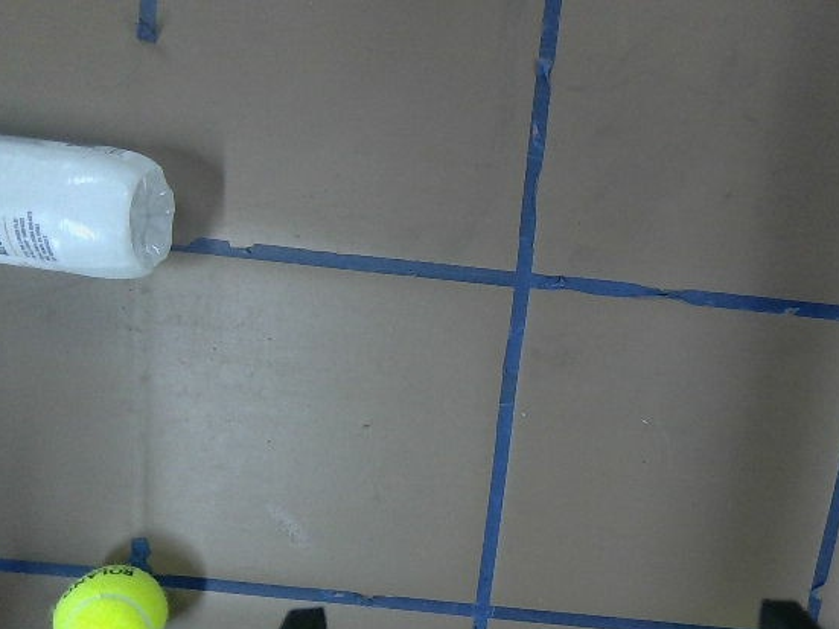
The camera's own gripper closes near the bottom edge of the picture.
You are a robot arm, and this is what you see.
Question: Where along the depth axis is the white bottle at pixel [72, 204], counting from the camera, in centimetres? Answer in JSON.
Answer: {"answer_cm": 37.7}

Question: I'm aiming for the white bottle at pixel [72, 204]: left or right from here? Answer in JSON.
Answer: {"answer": "left"}

